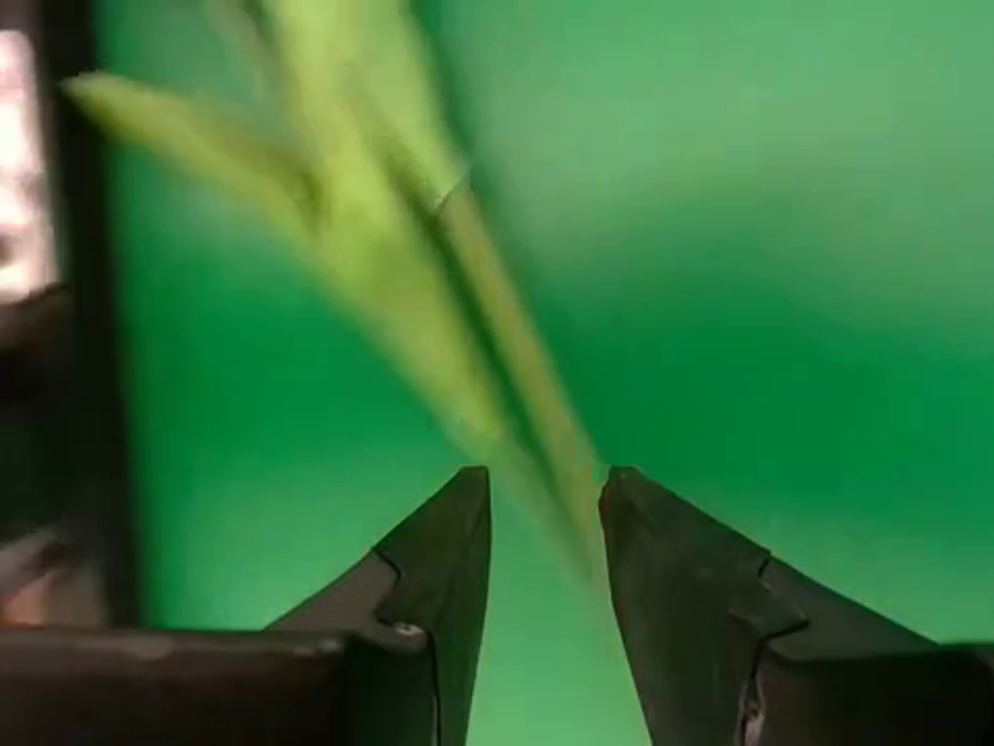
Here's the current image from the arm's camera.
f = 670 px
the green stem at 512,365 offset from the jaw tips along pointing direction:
3.9 centimeters
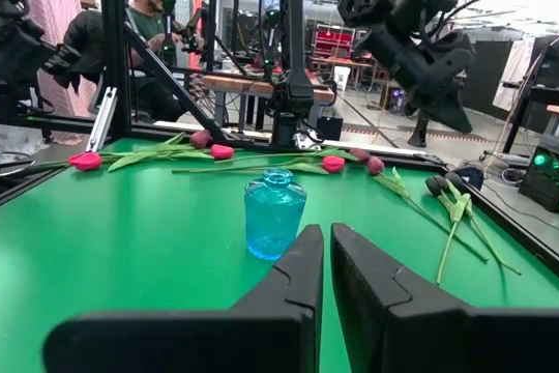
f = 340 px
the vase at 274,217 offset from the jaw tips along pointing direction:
22.9 centimeters
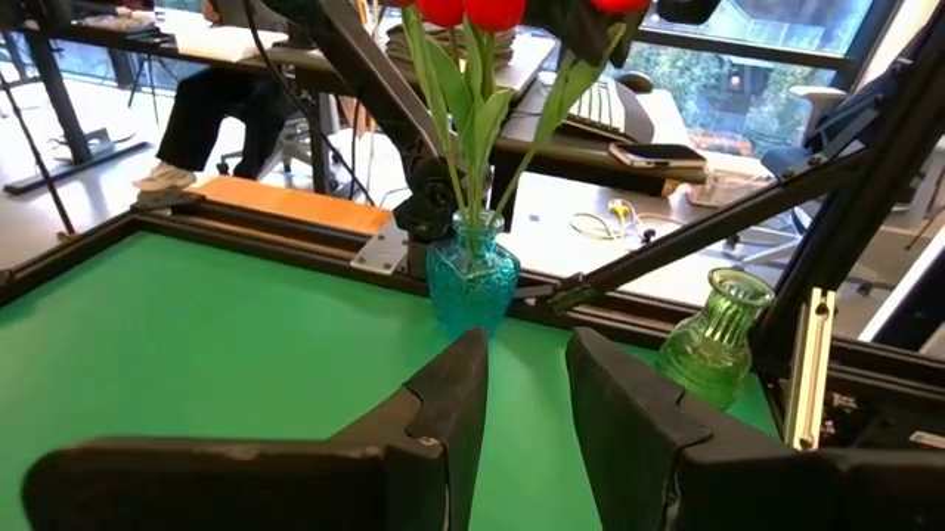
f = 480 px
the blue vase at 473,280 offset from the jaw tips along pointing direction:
30.7 centimeters
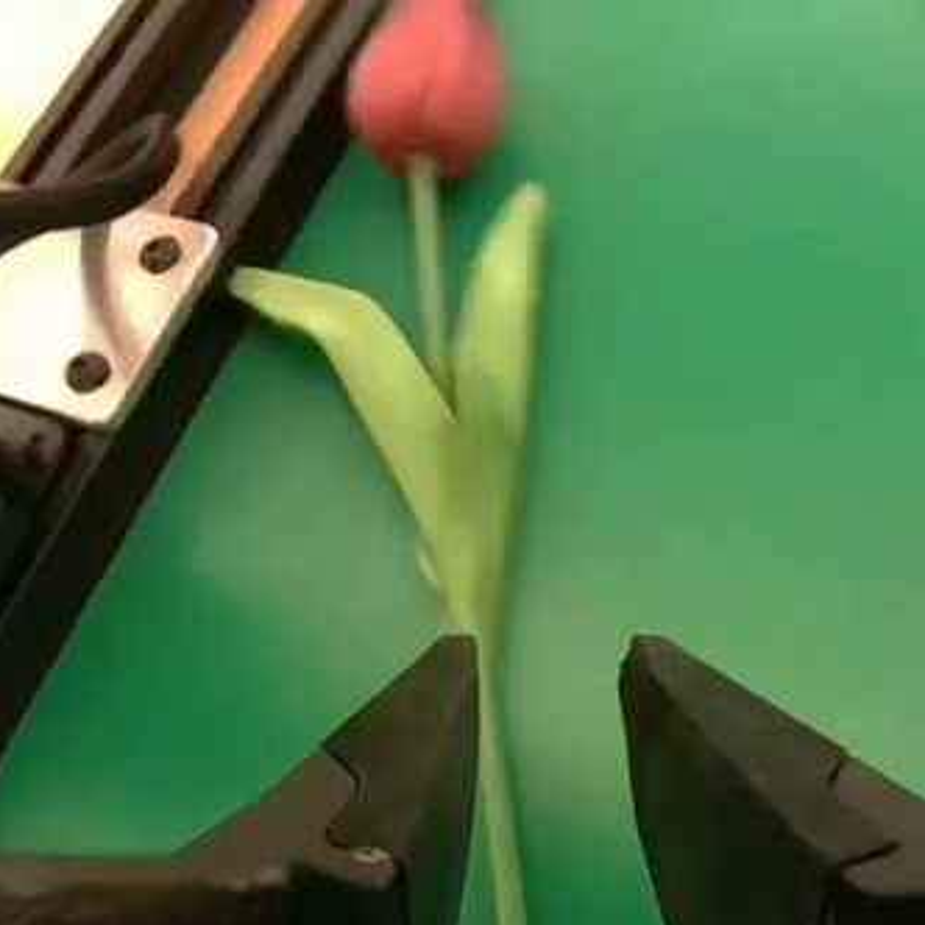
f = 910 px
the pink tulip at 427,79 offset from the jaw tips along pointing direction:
13.3 centimeters
